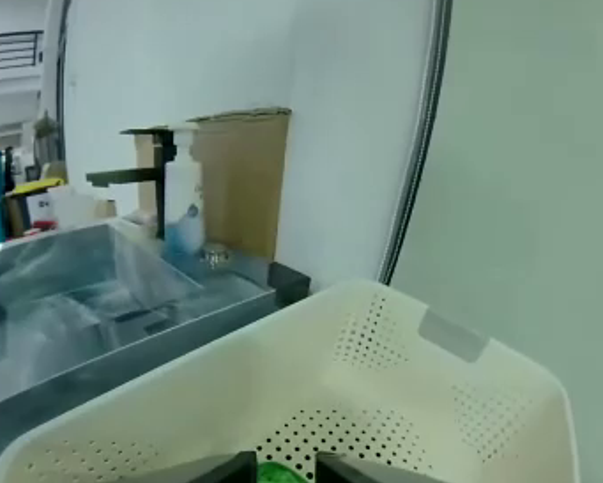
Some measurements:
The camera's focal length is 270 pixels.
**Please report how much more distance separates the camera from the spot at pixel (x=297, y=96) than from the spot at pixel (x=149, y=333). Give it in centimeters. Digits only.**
16.2

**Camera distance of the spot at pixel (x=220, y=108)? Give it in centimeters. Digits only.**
48.5

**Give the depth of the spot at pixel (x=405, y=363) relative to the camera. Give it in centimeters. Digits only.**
27.6

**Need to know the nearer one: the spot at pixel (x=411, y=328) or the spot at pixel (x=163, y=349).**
spot at pixel (x=163, y=349)

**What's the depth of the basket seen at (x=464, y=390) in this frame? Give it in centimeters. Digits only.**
23.5

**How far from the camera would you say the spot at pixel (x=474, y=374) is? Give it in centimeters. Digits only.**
23.0

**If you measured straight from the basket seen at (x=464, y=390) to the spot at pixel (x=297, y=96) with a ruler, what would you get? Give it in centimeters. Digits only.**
40.3

